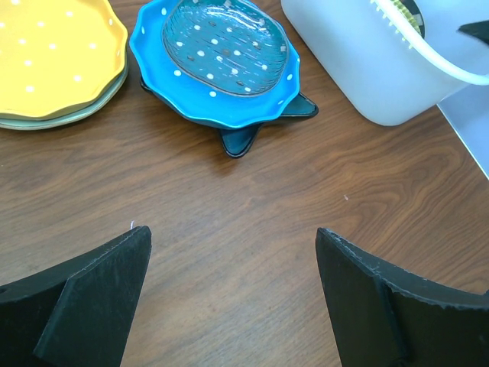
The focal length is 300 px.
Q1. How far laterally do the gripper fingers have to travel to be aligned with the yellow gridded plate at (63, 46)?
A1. left 19.7 cm

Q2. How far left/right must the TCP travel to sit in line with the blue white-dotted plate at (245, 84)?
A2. right 0.5 cm

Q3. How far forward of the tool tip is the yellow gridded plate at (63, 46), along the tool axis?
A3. approx. 25.5 cm

